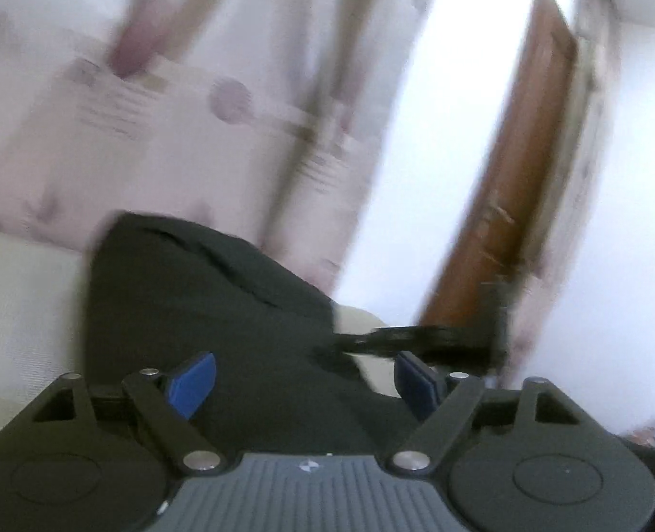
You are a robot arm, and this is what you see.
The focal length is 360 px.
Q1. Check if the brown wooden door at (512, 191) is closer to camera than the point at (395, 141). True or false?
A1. False.

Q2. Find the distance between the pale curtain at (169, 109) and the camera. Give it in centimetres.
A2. Close to 51.7 centimetres.

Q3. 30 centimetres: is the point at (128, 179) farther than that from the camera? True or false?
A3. True.

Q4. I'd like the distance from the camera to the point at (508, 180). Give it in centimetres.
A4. 115.9 centimetres.

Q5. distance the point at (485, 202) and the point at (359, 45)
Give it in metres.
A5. Roughly 0.744 metres.

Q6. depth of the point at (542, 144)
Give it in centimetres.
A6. The camera is 122.3 centimetres from the point at (542, 144).

